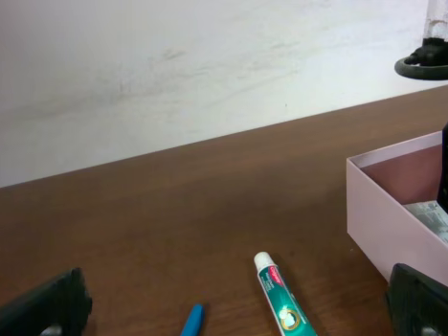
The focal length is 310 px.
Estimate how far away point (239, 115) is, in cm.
59.8
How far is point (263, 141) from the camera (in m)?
0.563
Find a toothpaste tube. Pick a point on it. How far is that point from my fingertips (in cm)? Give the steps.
Where the fingertips would meet: at (237, 283), depth: about 9.5 cm
Toothpaste tube: at (293, 314), depth: about 24.4 cm
Forward = object depth - fingertip depth = 24.4 - 9.5 = 14.9 cm
Right of the fingertips: about 4.3 cm
Down from the fingertips: about 7.7 cm
Straight-line distance = sqrt(forward^2 + right^2 + down^2) = sqrt(14.9^2 + 4.3^2 + 7.7^2) = 17.3 cm
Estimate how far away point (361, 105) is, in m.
0.619
